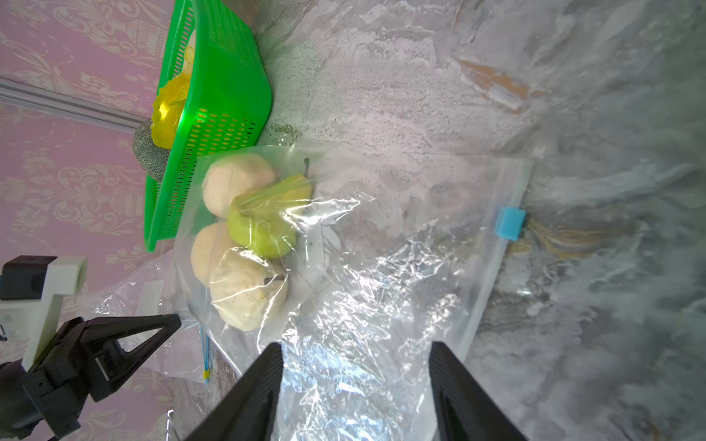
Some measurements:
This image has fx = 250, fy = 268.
Q1. What is the depth value of the blue slider near <510, 223>? Report lengths in meters. Leave out the unit.
A1. 0.125

Q2. What's the depth of the spot at <201, 143> in this frame? Report lengths in meters. Leave out the unit.
A2. 0.303

Q3. How far does the spot at <375, 68> lie from the point of view of this shot? Report lengths in meters. Leave out the unit.
A3. 0.203

Q4. I need the actual distance from the blue slider near <510, 223> to the spot at <410, 311>, not the on-screen one. Report lengths in meters. Leave out the unit.
A4. 0.078

Q5. How far away does the spot at <507, 186> sit from the point where this was shot? Report lengths in meters. Leave out the unit.
A5. 0.128

